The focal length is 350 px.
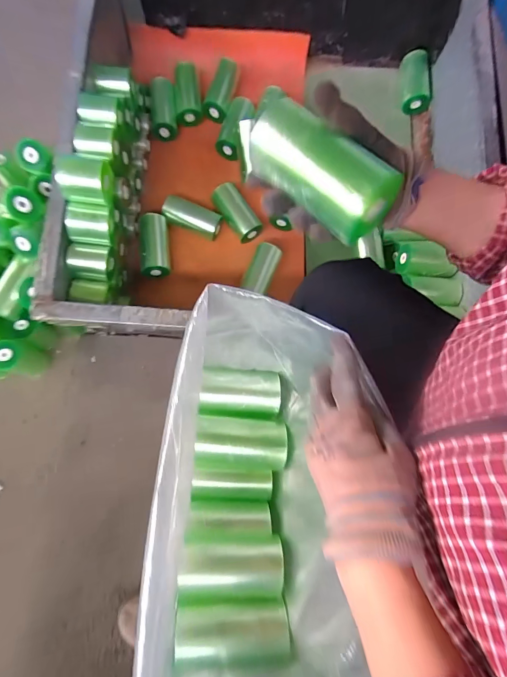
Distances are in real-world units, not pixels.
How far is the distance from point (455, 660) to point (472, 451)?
10.8cm

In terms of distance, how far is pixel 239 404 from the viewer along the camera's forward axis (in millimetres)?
459

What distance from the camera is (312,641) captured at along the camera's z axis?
326 millimetres

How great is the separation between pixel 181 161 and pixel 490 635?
3.030 ft

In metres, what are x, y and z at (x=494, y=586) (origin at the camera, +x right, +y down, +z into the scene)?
(0.116, 0.120, 0.166)

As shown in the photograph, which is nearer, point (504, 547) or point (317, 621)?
point (504, 547)

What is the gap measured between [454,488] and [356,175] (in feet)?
0.745

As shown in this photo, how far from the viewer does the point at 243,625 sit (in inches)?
14.38

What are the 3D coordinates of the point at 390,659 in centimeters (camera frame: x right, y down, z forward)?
(7.5, 17.6, 18.4)

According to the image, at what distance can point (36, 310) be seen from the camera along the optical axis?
53.9 cm

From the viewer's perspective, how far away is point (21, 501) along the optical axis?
606 millimetres

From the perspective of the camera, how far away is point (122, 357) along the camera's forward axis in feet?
2.317

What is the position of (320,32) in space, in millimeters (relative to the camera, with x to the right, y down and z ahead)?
(153, -713, 863)

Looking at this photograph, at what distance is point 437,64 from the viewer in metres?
0.856

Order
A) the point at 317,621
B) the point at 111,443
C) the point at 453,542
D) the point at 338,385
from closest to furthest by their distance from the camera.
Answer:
1. the point at 453,542
2. the point at 338,385
3. the point at 317,621
4. the point at 111,443

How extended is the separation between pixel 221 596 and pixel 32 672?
0.403 meters

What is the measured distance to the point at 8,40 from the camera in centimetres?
124.9

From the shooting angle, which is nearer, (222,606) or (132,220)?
(222,606)

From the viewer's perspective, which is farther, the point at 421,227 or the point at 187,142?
the point at 187,142

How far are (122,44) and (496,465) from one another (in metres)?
1.104

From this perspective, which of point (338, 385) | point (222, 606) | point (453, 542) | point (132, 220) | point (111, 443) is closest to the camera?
point (453, 542)

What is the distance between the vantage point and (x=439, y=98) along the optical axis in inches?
32.74
